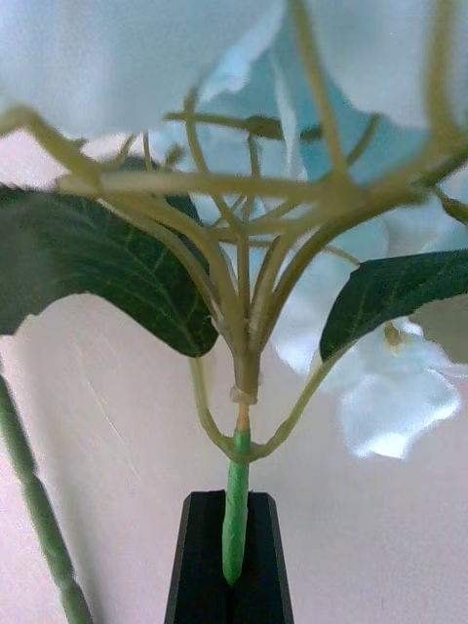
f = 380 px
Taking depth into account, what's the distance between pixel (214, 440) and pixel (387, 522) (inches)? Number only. 2.2
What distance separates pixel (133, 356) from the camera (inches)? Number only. 4.7
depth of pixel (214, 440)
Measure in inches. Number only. 4.5
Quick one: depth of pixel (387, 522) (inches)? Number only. 4.3
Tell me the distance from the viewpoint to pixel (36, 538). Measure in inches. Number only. 4.5
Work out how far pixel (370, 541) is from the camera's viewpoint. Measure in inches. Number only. 4.3
